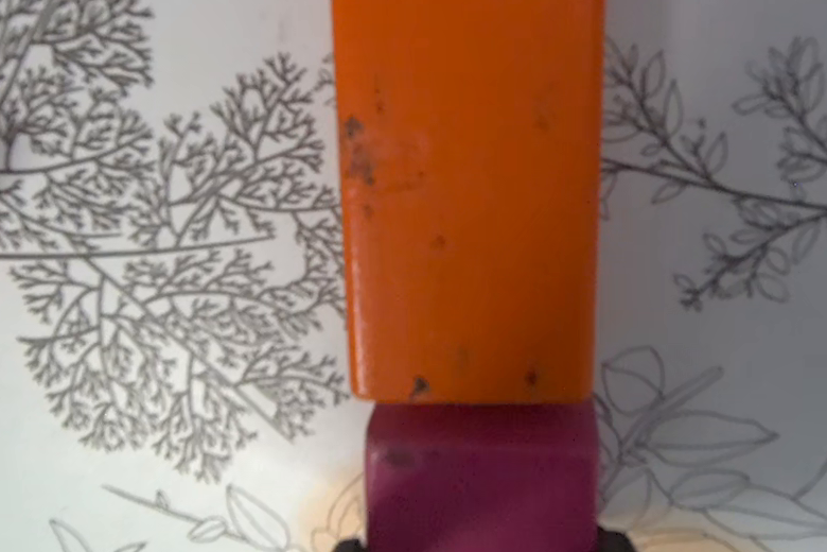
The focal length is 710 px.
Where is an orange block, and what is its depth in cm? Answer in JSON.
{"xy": [509, 109], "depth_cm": 7.5}
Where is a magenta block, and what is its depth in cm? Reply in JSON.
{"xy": [480, 477], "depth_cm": 8.3}
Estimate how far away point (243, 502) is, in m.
0.105
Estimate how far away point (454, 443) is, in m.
0.082
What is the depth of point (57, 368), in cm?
10.1
